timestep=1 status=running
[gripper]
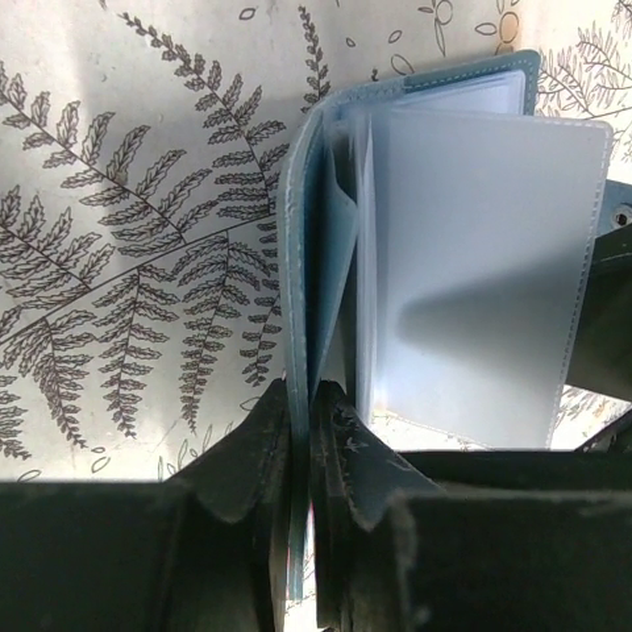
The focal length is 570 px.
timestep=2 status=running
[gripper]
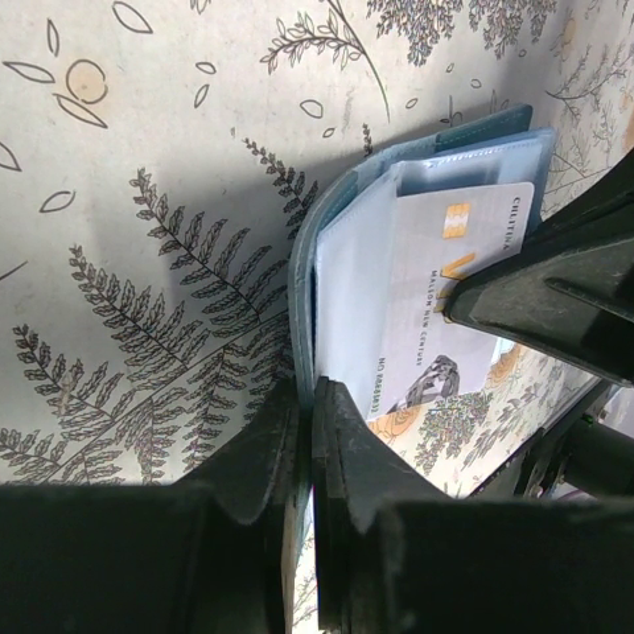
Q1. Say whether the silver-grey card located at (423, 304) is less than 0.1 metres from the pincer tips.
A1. Yes.

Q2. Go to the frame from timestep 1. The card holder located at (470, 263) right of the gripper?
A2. Yes.

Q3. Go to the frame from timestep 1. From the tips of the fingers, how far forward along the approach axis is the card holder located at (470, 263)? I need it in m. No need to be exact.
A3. 0.02 metres from the fingertips.

